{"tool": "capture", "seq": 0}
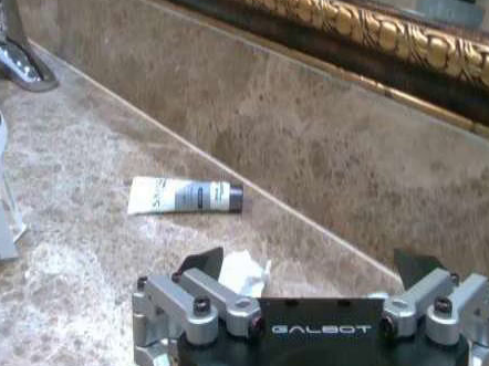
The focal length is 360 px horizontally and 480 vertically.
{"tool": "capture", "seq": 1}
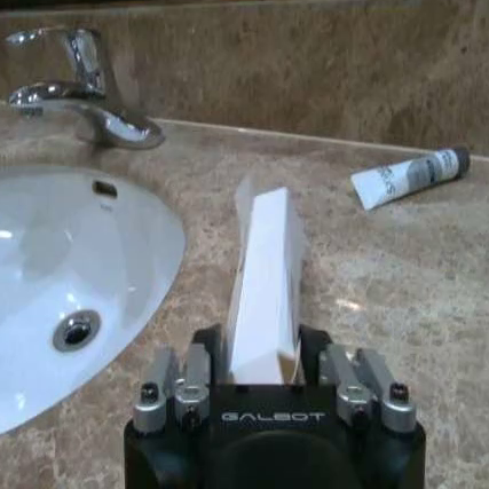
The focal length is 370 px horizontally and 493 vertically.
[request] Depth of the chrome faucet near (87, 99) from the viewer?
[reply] Around 18.4 inches.
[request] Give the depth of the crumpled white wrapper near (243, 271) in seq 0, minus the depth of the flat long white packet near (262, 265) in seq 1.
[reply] 3.2 inches.
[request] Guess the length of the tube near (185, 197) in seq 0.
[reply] Around 4.6 inches.
